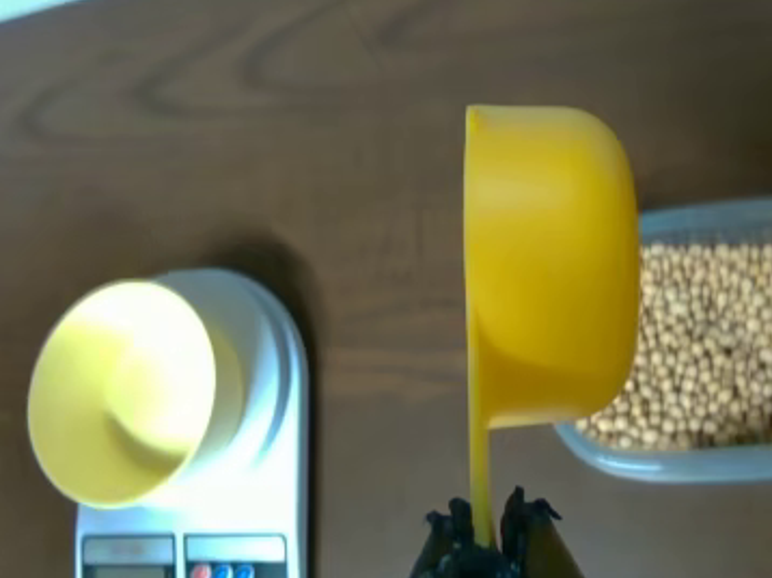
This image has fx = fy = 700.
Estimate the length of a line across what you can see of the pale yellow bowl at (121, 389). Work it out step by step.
True size ~ 12.0 cm
Edge pixels: (71, 496), (174, 292)
Apparent size = sqrt((174 - 71)**2 + (496 - 292)**2) = 229 px
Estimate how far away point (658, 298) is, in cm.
32.8
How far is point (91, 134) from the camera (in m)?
0.524
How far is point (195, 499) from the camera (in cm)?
40.3
